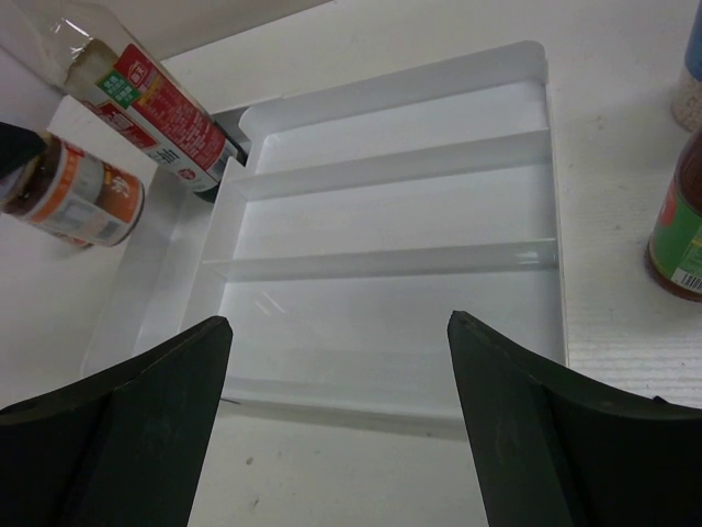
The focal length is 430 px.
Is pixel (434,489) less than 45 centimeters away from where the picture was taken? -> Yes.
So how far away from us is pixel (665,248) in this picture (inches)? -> The camera is 8.4 inches from pixel (665,248).
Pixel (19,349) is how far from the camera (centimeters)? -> That's 46.6 centimeters.
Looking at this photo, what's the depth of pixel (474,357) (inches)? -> It's about 4.7 inches away.
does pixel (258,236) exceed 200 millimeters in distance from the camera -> Yes.
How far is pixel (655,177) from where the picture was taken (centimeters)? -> 26.6 centimeters.
